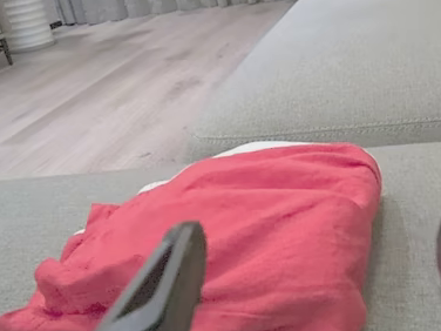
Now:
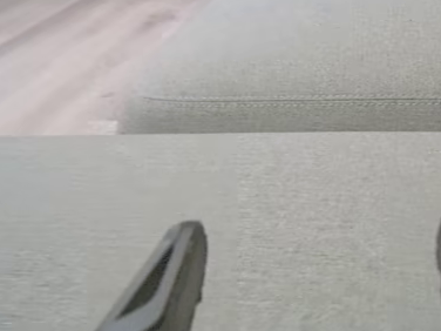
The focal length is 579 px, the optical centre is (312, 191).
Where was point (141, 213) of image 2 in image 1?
hidden
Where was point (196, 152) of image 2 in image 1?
hidden
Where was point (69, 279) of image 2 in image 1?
hidden
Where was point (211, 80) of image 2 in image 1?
[261, 119]
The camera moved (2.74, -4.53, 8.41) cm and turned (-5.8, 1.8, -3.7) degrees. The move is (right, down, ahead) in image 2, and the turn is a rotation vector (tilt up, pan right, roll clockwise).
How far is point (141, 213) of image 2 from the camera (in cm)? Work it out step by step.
Match in image 1: hidden, so can't triangulate
Estimated depth ≈ 30.7 cm
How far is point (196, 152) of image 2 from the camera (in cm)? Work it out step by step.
Match in image 1: hidden, so can't triangulate
Estimated depth ≈ 38.2 cm
